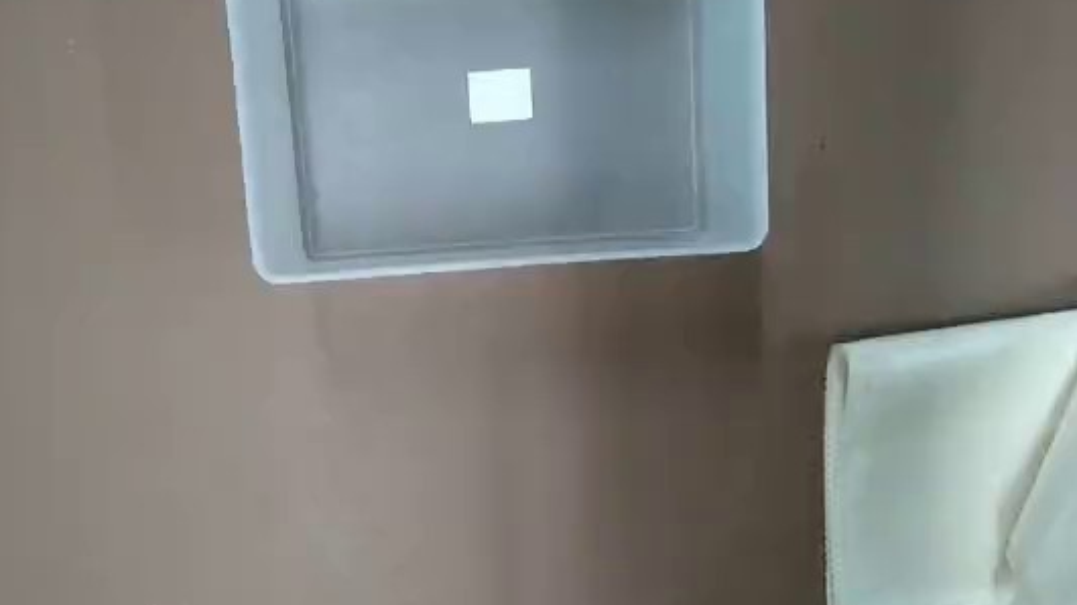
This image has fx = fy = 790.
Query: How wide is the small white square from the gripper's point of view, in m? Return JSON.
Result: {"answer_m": 0.046}
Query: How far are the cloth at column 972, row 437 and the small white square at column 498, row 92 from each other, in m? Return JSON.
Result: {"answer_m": 0.442}
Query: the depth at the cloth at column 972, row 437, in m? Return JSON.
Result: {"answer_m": 0.594}
